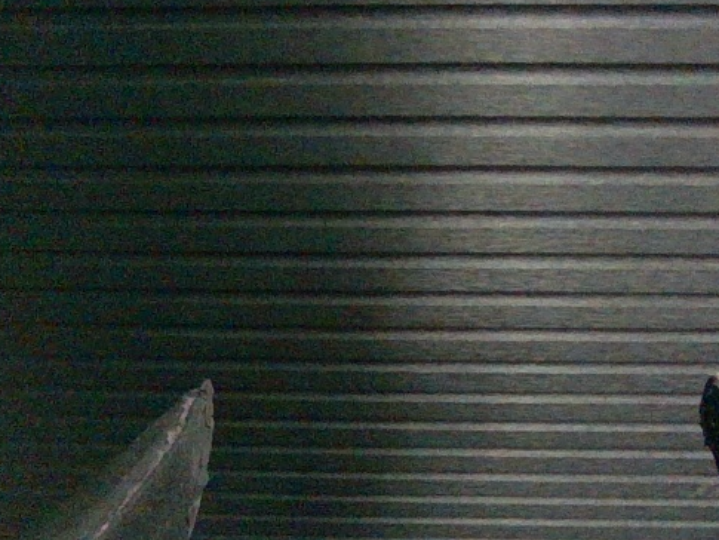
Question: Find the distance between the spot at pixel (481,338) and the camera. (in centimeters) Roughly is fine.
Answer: The spot at pixel (481,338) sits about 32 centimeters away.

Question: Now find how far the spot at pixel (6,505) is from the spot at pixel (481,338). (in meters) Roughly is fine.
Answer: My estimate is 0.31 meters.

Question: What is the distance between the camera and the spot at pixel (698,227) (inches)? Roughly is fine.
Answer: It's 11 inches away.

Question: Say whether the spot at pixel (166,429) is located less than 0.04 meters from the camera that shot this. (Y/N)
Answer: N.

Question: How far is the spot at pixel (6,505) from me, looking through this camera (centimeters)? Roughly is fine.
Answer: The depth is 38 centimeters.

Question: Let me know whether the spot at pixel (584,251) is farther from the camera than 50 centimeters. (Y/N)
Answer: N.

